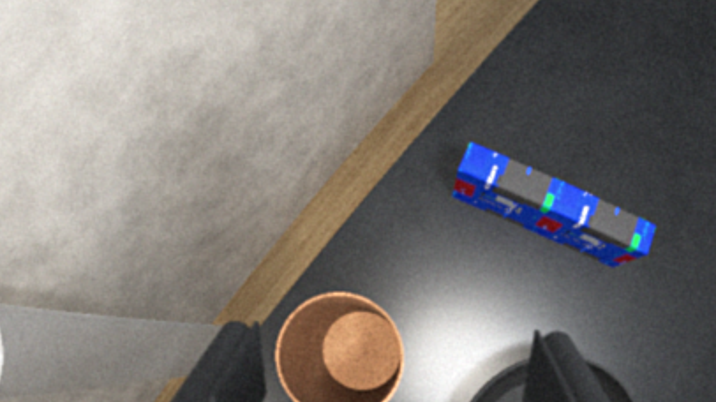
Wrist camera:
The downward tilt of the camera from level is 73°.
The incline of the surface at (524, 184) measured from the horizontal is 1°.
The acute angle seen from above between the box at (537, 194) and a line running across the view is 25°.
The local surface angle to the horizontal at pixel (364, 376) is 0°.
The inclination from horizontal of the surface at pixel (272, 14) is 90°.
